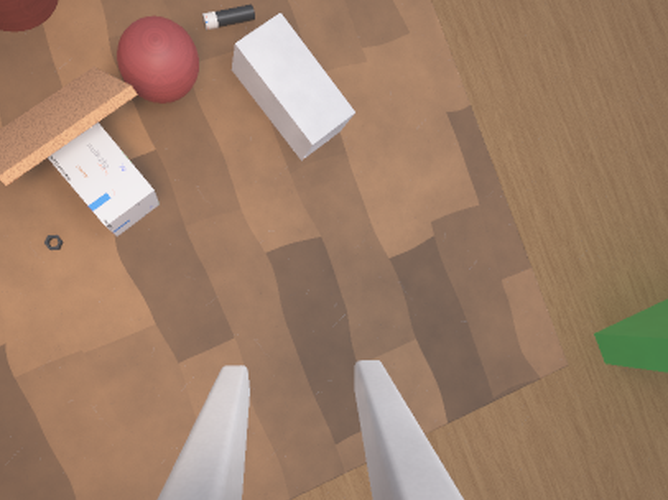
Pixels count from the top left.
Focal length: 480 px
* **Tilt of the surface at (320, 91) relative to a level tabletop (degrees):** 0
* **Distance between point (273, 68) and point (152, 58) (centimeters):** 10.7
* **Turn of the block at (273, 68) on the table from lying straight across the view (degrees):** 51
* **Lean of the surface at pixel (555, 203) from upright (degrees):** 90
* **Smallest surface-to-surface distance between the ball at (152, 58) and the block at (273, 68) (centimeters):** 3.3
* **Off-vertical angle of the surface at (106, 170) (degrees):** 90
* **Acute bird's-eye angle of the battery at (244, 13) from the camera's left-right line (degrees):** 19
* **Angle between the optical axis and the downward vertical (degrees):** 17
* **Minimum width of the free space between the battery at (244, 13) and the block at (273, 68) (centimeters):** 2.5
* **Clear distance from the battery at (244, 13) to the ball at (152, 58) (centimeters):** 3.5
